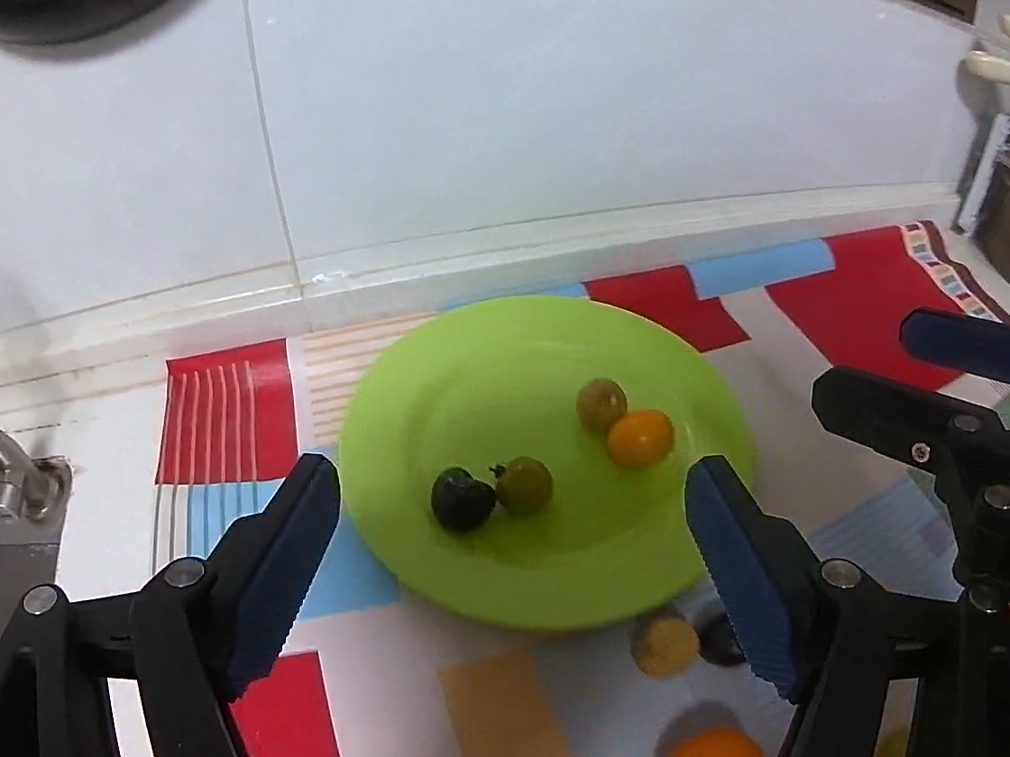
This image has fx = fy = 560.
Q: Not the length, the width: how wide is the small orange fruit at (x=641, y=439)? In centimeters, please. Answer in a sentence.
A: The physical width of the small orange fruit at (x=641, y=439) comes out to 3.5 centimeters.
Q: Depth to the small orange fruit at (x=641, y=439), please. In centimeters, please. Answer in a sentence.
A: Looking through the camera, the small orange fruit at (x=641, y=439) is about 26.6 centimeters away.
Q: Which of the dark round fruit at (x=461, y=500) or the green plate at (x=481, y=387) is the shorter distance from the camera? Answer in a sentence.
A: Of the dark round fruit at (x=461, y=500) and the green plate at (x=481, y=387), the shallower in depth is the dark round fruit.
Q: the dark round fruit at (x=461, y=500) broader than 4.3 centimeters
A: No
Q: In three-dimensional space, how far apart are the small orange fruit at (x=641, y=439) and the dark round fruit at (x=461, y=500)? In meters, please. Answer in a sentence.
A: Between the small orange fruit at (x=641, y=439) and the dark round fruit at (x=461, y=500), the distance is 0.094 meters.
